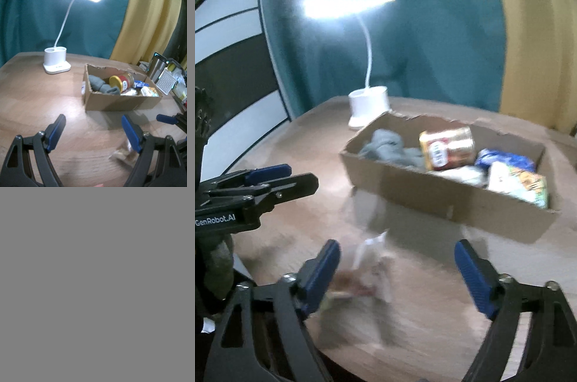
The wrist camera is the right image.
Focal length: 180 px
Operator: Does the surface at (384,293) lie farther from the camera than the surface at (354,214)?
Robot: No.
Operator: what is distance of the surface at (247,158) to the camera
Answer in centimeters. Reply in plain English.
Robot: It's roughly 42.7cm from the lens.
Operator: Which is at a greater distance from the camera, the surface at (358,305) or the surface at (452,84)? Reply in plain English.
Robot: It would be the surface at (452,84).
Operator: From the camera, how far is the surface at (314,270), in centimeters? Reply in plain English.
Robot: The camera is 7.8cm from the surface at (314,270).
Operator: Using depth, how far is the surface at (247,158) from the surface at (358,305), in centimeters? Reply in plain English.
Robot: Roughly 52.7cm in a straight line.
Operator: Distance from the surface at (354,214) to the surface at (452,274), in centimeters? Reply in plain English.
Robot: Roughly 13.8cm.
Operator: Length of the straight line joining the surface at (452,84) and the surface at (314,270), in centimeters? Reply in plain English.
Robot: About 51.4cm apart.
